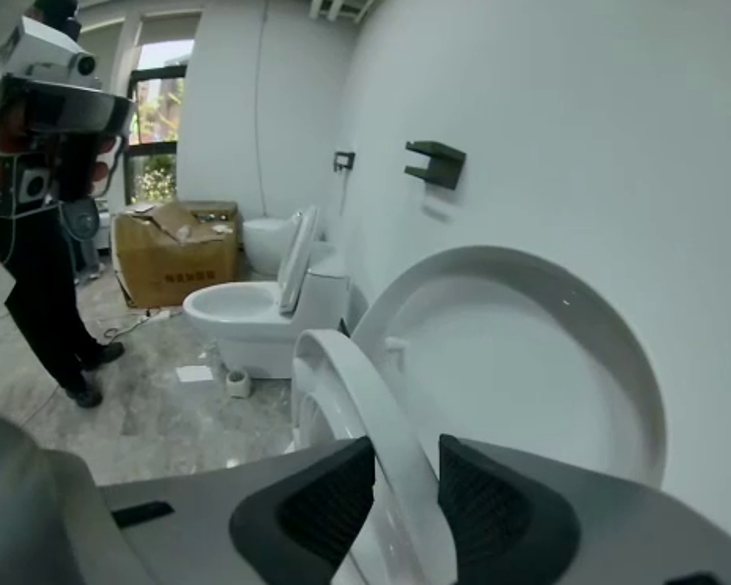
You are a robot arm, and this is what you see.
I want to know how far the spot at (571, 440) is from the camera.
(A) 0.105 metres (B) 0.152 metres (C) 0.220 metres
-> A
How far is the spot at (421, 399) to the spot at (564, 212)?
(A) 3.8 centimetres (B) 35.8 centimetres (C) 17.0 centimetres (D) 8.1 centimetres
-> B
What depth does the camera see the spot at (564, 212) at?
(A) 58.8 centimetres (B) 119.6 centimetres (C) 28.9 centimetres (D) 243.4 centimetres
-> C
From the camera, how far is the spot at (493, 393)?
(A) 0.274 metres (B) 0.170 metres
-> B
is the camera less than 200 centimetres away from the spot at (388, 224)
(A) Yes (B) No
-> A
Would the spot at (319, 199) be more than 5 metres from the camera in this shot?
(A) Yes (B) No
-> B
